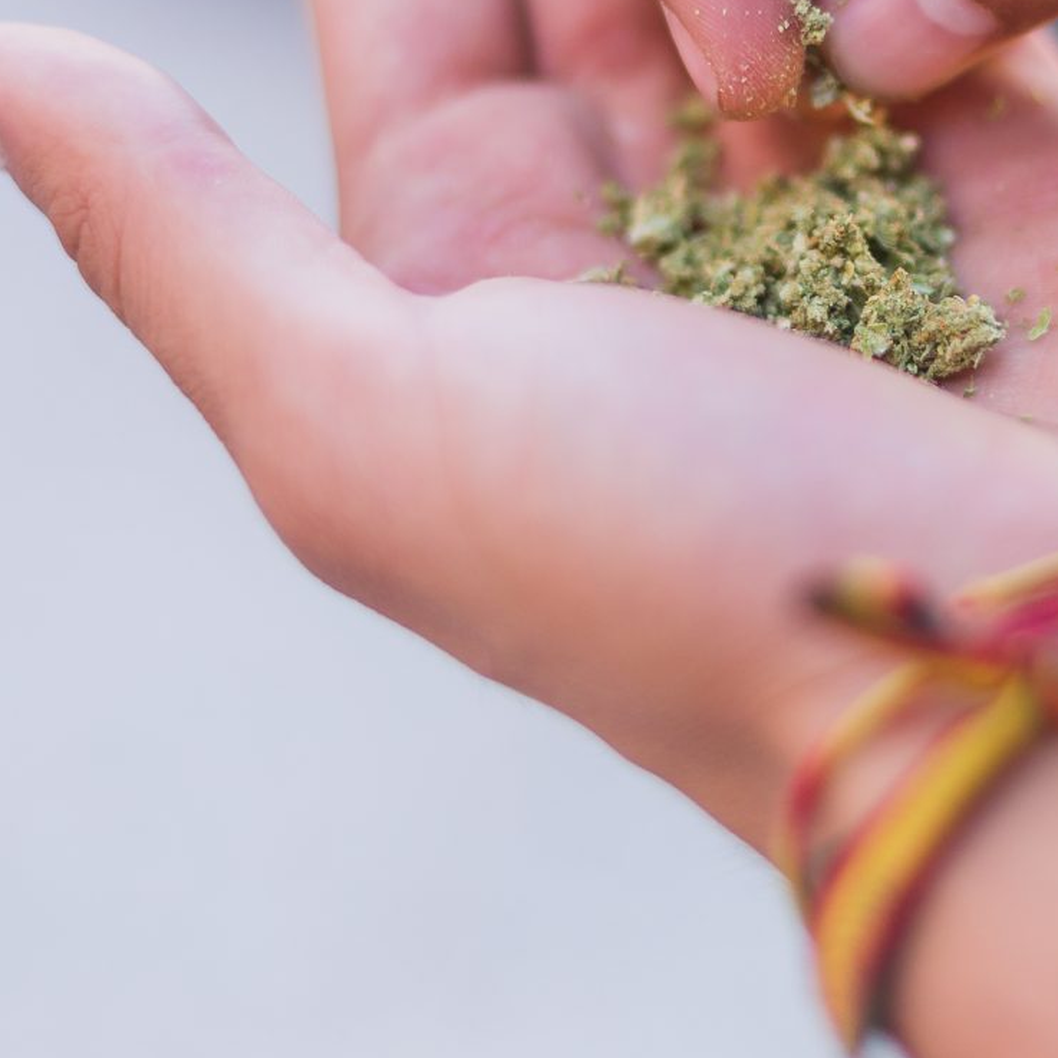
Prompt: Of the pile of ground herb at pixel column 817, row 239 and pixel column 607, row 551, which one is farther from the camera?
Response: That's the pile of ground herb at pixel column 817, row 239.

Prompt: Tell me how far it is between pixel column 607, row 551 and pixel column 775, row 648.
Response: They're about 1.5 cm apart.

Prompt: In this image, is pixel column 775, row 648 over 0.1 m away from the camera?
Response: Yes

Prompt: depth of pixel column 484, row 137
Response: Close to 23.8 cm.

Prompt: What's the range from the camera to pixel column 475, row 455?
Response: The camera is 17.7 cm from pixel column 475, row 455.

